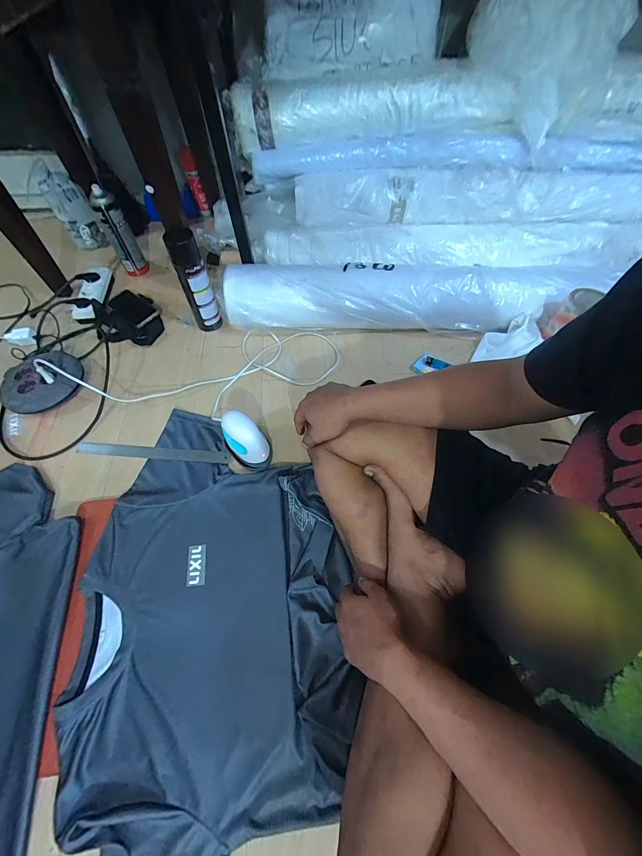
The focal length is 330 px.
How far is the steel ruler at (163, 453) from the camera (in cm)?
68.0
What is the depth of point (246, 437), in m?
0.599
